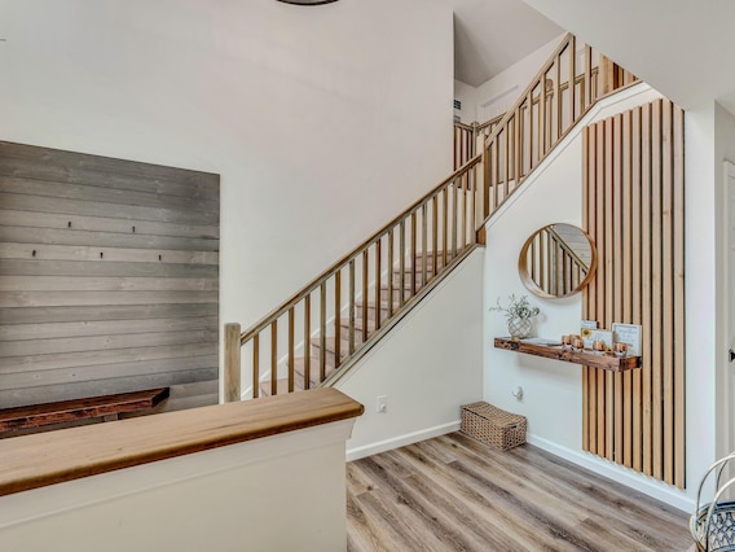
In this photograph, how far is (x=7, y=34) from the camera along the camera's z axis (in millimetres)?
2684

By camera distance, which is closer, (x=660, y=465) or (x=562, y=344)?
(x=660, y=465)

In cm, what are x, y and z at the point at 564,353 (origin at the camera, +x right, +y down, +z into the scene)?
(142, 55, 270)

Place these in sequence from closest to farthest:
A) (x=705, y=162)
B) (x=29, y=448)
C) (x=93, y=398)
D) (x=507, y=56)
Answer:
(x=29, y=448) → (x=705, y=162) → (x=93, y=398) → (x=507, y=56)

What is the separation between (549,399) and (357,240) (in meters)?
2.44

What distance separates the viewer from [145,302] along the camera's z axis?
3.07 metres

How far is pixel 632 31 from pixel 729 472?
263 centimetres

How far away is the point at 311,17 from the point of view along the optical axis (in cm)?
390

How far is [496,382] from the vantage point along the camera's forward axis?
140 inches

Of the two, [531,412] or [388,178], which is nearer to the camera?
[531,412]

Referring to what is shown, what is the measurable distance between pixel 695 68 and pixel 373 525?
294cm

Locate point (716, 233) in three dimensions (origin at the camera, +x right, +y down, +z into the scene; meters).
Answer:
(2.07, -0.25, 2.24)

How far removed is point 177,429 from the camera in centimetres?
92

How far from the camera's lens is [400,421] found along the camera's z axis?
3.18m

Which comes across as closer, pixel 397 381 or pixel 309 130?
pixel 397 381

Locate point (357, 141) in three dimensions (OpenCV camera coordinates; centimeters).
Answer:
(-12, -154, 426)

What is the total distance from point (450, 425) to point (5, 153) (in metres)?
4.15

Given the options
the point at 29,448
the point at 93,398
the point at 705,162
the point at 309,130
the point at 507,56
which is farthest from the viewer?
the point at 507,56

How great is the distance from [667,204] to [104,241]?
13.3 ft

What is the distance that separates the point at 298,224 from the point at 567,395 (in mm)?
2876

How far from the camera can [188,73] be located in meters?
3.30

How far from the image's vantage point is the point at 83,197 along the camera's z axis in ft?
9.40

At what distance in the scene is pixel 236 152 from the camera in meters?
3.52
